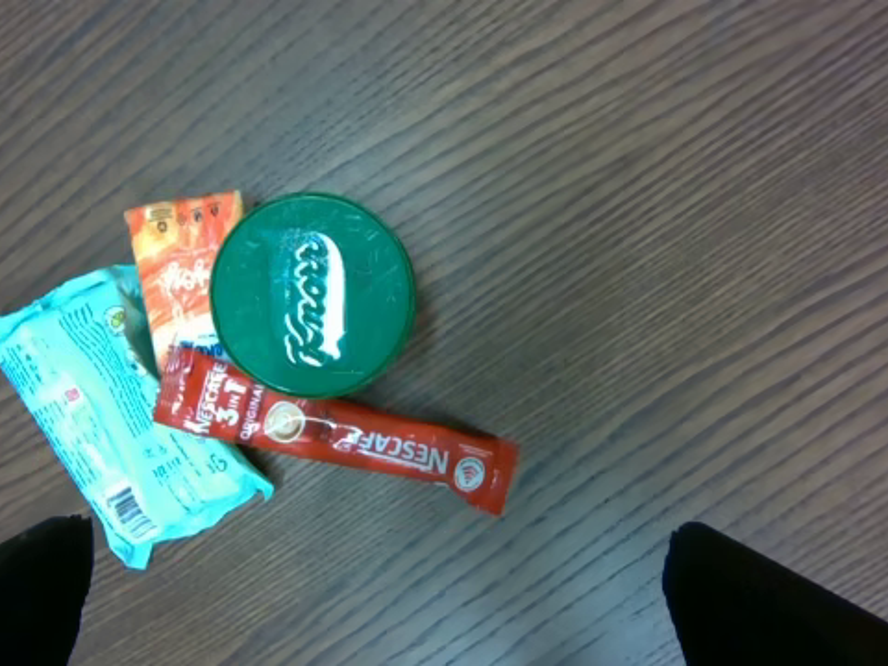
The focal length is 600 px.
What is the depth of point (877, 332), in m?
0.262
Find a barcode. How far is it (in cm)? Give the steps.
Pixel: (134, 520)
Edge pixels: (117, 492), (144, 536)
Size in the image = sqrt((144 - 117)**2 + (536 - 492)**2) = 52 px
Real size ~ 2.3 cm
Distance = focal length * real size / size in the image = 600 * 2.3 / 52 = 26.5 cm
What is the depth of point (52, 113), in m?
0.275
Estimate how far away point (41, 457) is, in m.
0.286
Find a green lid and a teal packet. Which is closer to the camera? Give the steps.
Green lid: at (309, 283), depth ~ 19.1 cm
Teal packet: at (161, 480), depth ~ 26.0 cm
Comparison: 19.1 < 26.0
Closer: green lid
